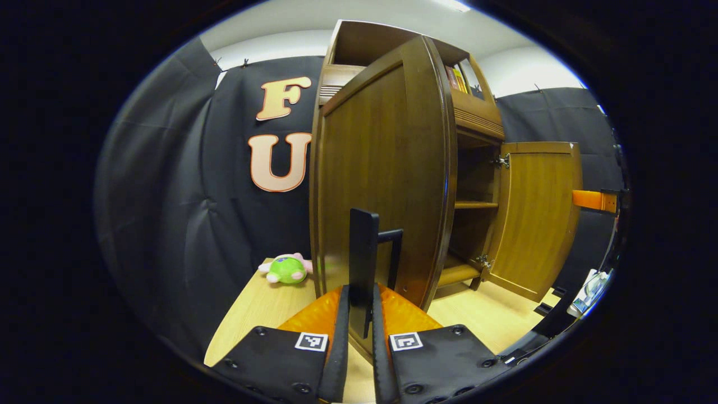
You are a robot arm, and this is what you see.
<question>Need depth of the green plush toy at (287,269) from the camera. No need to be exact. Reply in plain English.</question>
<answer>Roughly 615 mm.</answer>
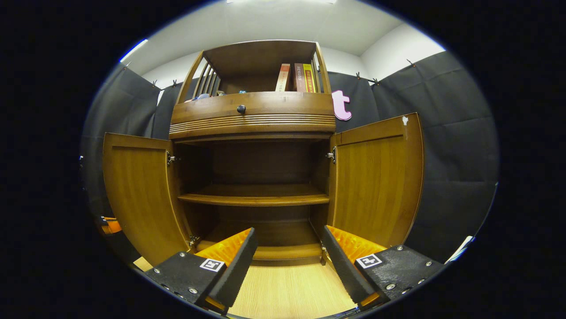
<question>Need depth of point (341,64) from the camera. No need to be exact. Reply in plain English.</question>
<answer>Roughly 1405 mm.</answer>
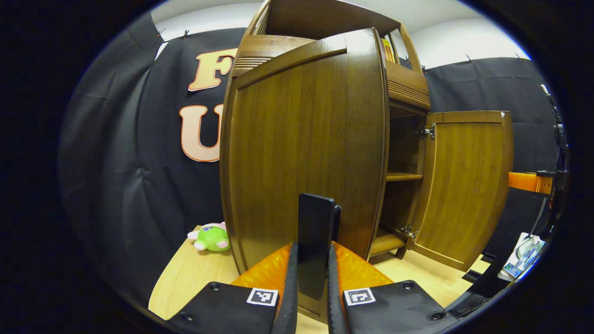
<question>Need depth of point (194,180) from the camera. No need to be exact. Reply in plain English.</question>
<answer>Roughly 800 mm.</answer>
